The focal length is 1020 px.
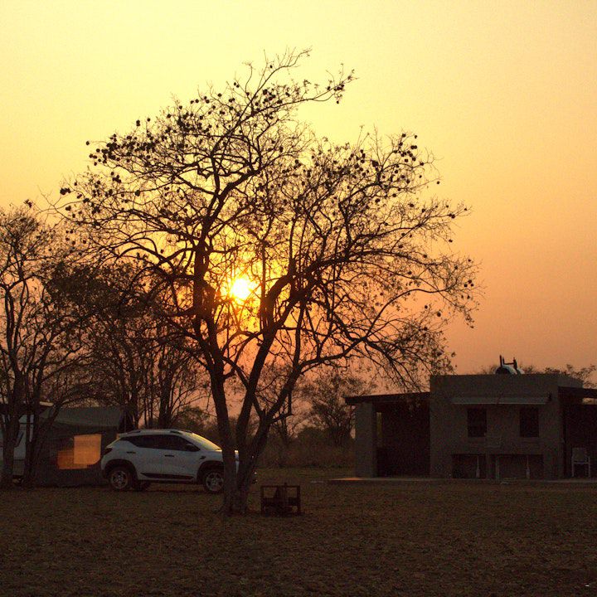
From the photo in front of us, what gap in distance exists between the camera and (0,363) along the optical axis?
3000 centimetres

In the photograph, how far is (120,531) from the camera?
1600cm

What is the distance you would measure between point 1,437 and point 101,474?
4.64m

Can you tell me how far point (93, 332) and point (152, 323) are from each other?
1.08m

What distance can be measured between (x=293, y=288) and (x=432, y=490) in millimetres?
11624

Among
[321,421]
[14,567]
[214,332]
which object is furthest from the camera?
[321,421]

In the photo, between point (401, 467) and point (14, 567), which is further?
point (401, 467)

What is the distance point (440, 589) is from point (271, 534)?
17.7ft

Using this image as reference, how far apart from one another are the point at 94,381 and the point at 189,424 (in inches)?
1099

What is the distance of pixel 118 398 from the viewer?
37469 millimetres

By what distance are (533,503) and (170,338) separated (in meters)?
9.39

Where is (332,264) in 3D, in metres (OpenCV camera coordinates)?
(0.63, -0.65, 19.09)

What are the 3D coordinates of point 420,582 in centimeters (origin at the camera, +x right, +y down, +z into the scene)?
(133, 310, 1109)

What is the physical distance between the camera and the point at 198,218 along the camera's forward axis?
18.5 m

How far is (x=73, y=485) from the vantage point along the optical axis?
103 ft

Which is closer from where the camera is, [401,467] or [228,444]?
[228,444]

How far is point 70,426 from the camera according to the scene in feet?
106

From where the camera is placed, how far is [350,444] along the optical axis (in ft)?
222

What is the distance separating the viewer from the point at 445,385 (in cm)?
3559

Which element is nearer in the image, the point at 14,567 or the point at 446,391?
the point at 14,567

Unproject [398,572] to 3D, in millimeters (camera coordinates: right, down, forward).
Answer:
(1155, 3169, 11758)

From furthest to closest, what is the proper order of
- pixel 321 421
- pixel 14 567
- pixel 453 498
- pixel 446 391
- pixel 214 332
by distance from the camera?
1. pixel 321 421
2. pixel 446 391
3. pixel 453 498
4. pixel 214 332
5. pixel 14 567

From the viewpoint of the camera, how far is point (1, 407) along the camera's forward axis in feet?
101
